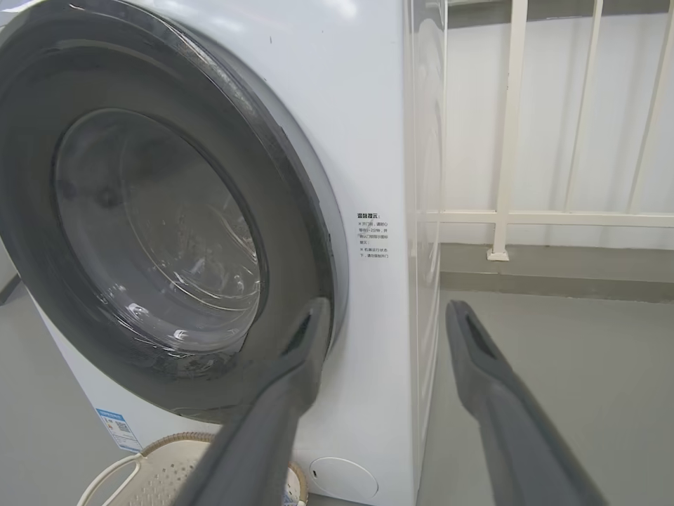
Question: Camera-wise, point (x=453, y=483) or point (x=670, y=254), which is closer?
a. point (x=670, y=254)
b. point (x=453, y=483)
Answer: b

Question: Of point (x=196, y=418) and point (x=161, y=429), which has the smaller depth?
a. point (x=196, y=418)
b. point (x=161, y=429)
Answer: a

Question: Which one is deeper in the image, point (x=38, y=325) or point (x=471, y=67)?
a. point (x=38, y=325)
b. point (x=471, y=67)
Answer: a

